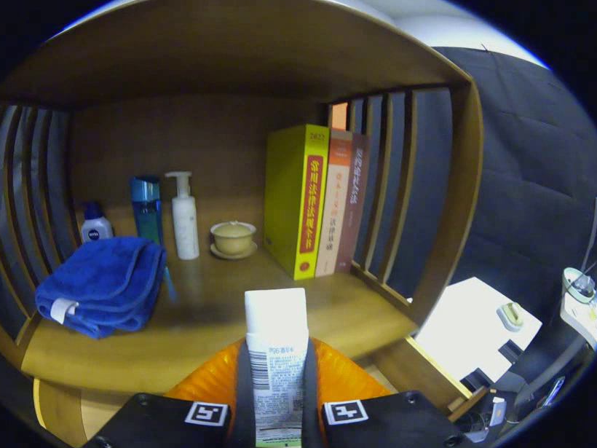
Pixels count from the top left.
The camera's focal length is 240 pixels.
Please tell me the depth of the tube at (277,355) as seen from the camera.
9.6 cm
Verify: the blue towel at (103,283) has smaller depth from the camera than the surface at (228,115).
yes
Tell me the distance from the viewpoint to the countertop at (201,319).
25.5 cm
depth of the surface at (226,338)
22.9 cm
